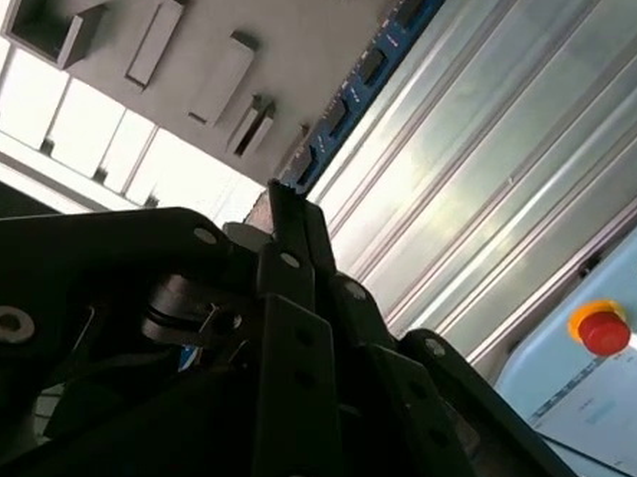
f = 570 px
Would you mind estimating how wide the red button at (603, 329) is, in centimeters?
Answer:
About 3.1 cm
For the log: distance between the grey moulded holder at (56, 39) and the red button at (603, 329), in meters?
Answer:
About 0.387 m
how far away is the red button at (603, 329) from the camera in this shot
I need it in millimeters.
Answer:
About 368 mm
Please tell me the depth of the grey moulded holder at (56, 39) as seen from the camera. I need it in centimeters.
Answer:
About 33.1 cm
